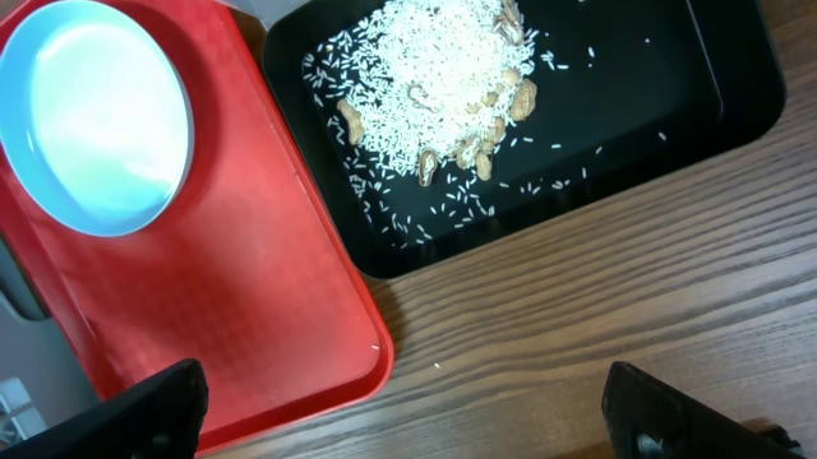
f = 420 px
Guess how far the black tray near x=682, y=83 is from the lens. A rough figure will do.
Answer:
26 cm.
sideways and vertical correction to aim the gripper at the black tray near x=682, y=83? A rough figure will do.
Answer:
Right 18 cm and up 5 cm.
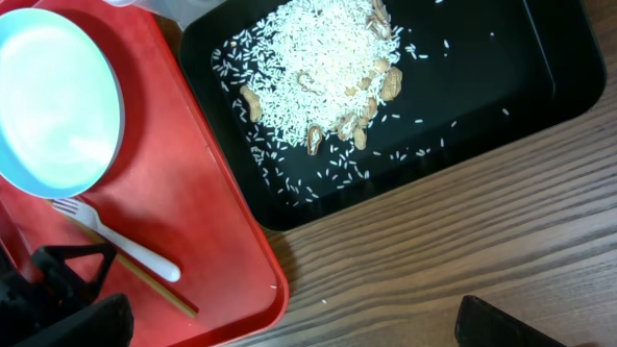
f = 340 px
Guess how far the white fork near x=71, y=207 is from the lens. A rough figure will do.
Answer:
37 cm.
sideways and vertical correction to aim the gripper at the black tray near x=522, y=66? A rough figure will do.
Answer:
Right 18 cm and up 5 cm.
